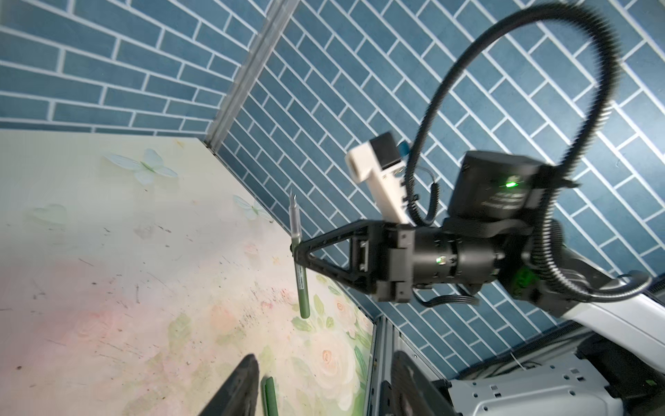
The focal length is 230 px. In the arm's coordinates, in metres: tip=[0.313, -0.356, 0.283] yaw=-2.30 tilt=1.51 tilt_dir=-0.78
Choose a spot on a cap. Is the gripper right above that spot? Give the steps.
Cap: pixel (269, 396)
Where the gripper would land: below the image
Offset right in the image ≈ 0.119 m
Offset up in the image ≈ 0.119 m
Image right, in the arm's axes = (cos(yaw), sin(yaw)) = (cos(-2.30), sin(-2.30)) = (-0.666, -0.746)
Image up, in the arm's axes = (-sin(yaw), cos(yaw)) = (0.746, -0.666)
Move = offset right · image right + offset up · image up = 0.119 · (-0.666, -0.746) + 0.119 · (0.746, -0.666) = (0.010, -0.168) m
Target = tip + move = (0.313, -0.356) + (0.010, -0.168) = (0.323, -0.524) m
Distance to move = √(0.010² + (-0.168)²) = 0.168 m
Lined up (within 0.02 m)? 0.168 ≥ 0.02, so no
